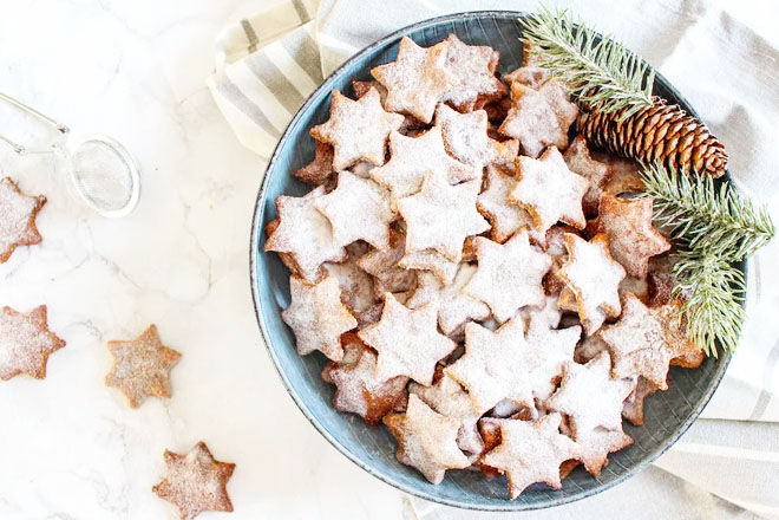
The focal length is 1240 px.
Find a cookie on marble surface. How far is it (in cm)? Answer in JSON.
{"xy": [142, 366], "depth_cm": 78.9}
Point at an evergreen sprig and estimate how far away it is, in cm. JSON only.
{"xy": [708, 248], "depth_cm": 67.4}
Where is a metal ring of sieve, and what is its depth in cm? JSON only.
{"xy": [103, 174], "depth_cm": 78.9}
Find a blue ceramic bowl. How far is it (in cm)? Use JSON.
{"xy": [311, 366], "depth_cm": 73.4}
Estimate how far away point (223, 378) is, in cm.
80.3
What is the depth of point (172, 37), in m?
0.800
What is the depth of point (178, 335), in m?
0.802
